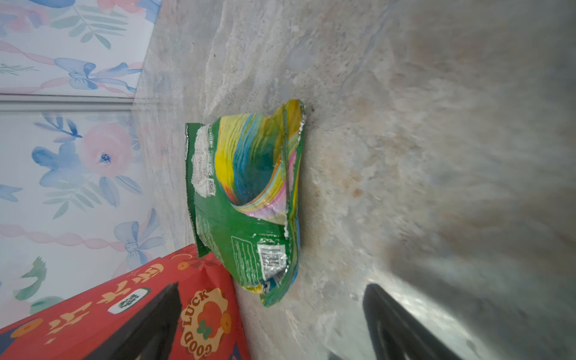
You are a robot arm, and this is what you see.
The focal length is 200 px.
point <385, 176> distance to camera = 9.4 cm
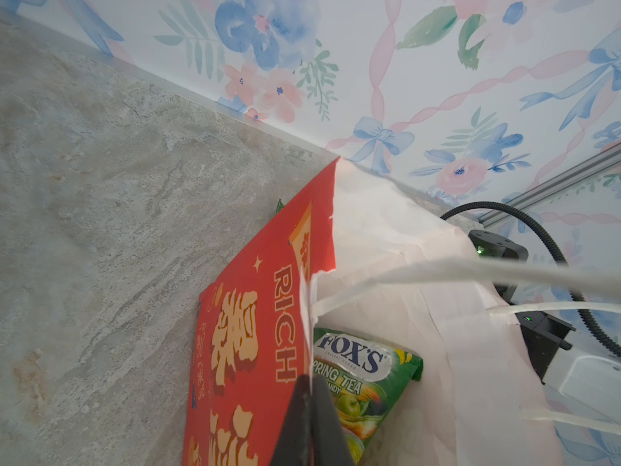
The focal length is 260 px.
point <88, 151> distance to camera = 33.5 cm
